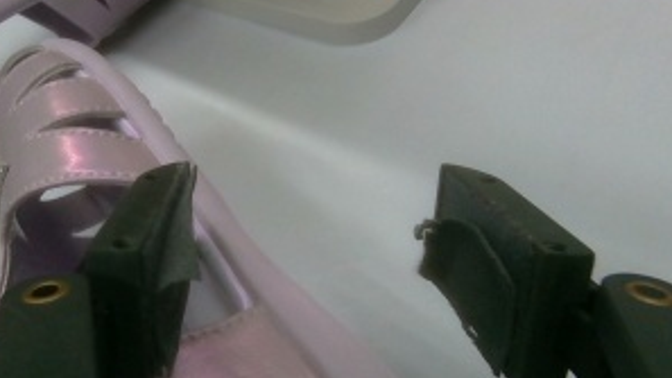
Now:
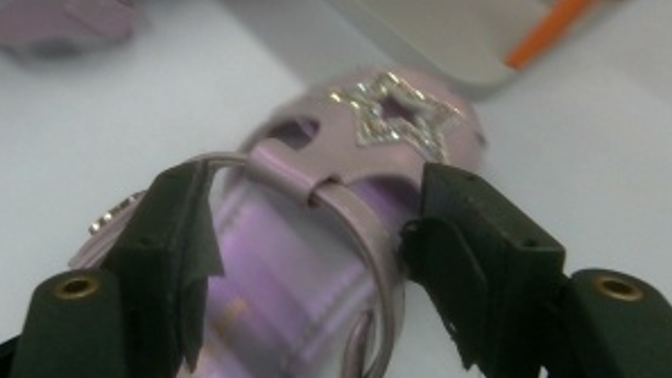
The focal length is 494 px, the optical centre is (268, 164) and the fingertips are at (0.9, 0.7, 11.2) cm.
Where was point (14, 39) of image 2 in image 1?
out of view
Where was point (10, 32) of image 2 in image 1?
out of view
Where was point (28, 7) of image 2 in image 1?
out of view
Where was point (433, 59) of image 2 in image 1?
[325, 18]
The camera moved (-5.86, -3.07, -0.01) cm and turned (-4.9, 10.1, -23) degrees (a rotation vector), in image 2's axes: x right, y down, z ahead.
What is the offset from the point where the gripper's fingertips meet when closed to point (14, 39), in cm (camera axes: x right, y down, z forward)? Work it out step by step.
Same point in image 1: out of view, so can't triangulate
Estimated depth ≈ 17.9 cm
Right of the camera = (x - centre x) · depth / focal length = (14 - 268) · 17.9 / 494 = -9.2 cm
Down from the camera = (y - centre y) · depth / focal length = (39 - 164) · 17.9 / 494 = -4.5 cm
Offset = (right, down, depth) - fingertips = (-9.2, -4.5, 17.9) - (0.9, 0.7, 11.2) = (-10.1, -5.2, 6.7) cm
Would the fingertips close on that exact spot? no
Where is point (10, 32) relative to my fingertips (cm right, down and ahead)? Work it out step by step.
Same point in image 1: out of view, so can't triangulate
Estimated depth ≈ 17.7 cm
Right of the camera = (x - centre x) · depth / focal length = (10 - 268) · 17.7 / 494 = -9.2 cm
Down from the camera = (y - centre y) · depth / focal length = (32 - 164) · 17.7 / 494 = -4.7 cm
Offset = (right, down, depth) - fingertips = (-9.2, -4.7, 17.7) - (0.9, 0.7, 11.2) = (-10.1, -5.4, 6.5) cm
Would the fingertips close on that exact spot? no
